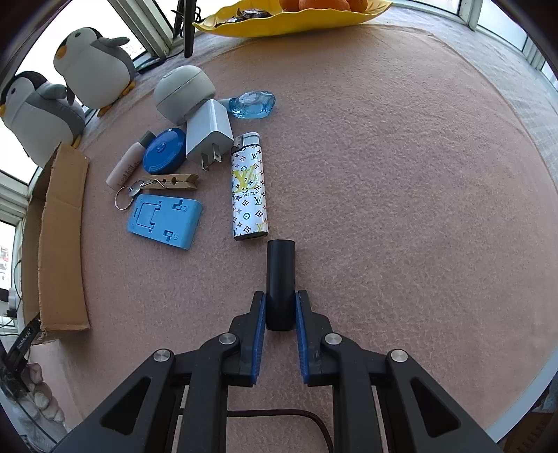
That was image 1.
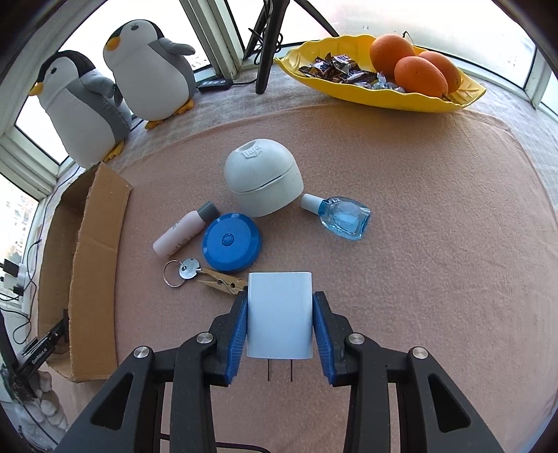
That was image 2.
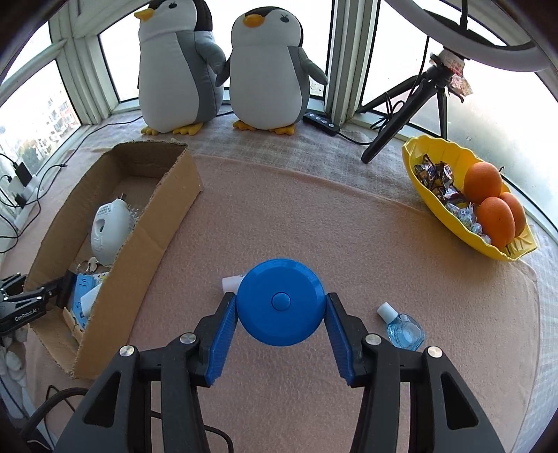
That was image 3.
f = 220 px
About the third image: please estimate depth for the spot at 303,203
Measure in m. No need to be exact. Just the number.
0.24
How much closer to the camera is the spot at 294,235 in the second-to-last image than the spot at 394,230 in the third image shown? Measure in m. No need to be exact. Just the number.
0.05
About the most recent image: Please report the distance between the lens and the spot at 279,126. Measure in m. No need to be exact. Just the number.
0.30
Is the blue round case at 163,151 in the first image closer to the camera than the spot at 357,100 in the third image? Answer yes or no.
Yes.
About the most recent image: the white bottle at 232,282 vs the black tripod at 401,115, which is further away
black tripod
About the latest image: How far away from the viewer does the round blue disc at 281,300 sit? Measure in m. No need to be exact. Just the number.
0.11
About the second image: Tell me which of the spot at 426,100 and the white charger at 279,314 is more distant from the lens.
spot at 426,100
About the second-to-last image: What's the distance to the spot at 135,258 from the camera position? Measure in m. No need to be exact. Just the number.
0.20
